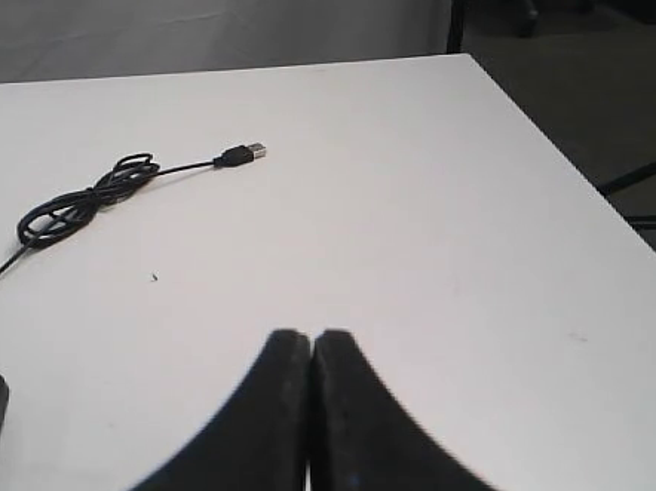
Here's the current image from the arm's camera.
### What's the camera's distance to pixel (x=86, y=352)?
372 mm.

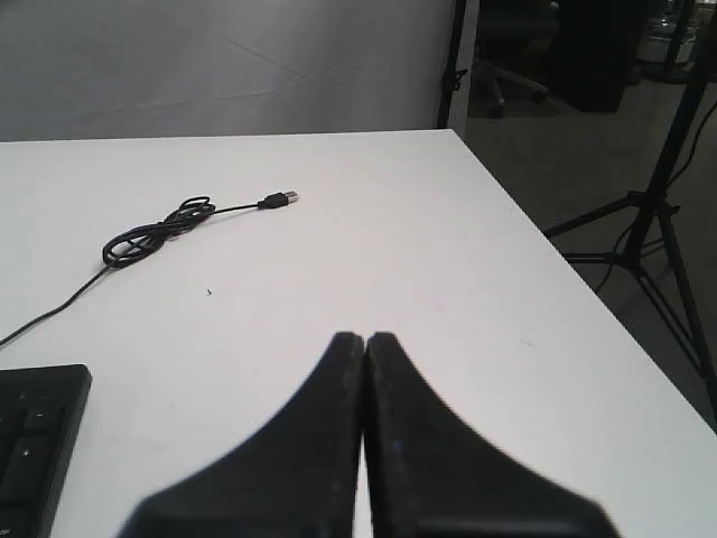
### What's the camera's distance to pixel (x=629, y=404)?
349 mm.

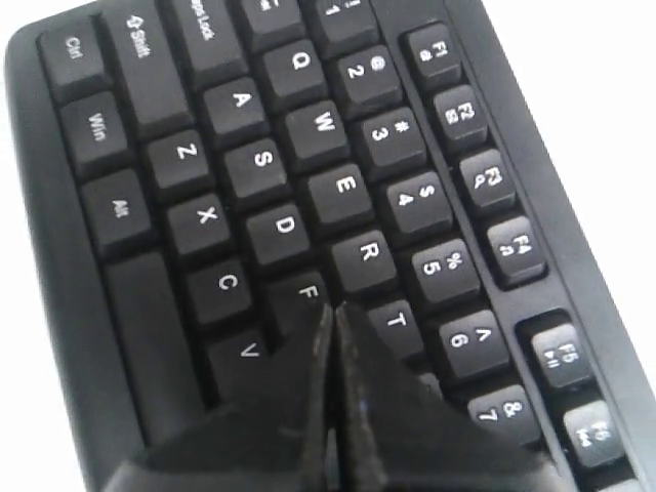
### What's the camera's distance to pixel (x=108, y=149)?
140 mm.

